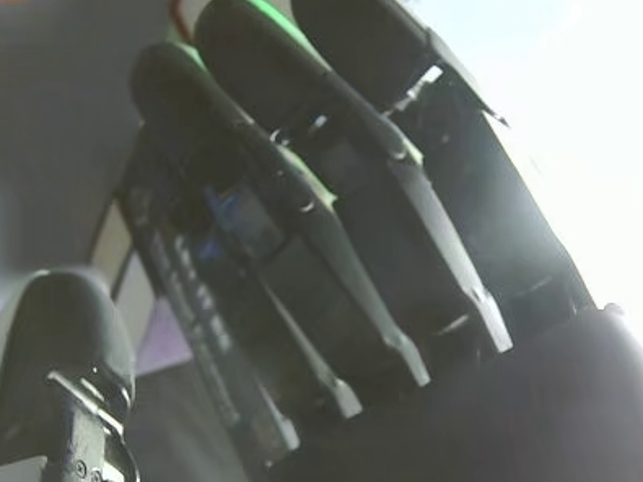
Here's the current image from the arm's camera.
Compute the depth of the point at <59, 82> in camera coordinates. 28.8 centimeters
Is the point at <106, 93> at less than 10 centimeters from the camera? no
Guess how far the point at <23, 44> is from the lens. 26.1 centimeters
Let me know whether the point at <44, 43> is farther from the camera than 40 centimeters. no
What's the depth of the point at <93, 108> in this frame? 31.2 centimeters
